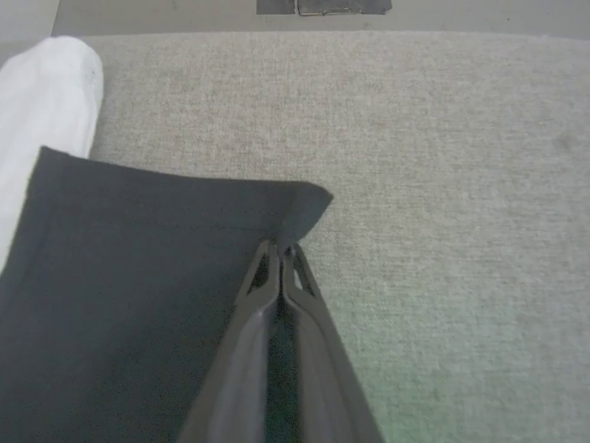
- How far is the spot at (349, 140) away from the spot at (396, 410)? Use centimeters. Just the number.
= 9.7
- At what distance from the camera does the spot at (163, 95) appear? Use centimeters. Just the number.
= 13.0
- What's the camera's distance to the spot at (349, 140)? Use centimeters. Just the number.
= 12.4
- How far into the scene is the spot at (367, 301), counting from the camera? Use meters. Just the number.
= 0.106
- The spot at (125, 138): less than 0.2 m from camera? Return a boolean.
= true
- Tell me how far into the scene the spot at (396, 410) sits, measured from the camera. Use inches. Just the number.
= 3.9
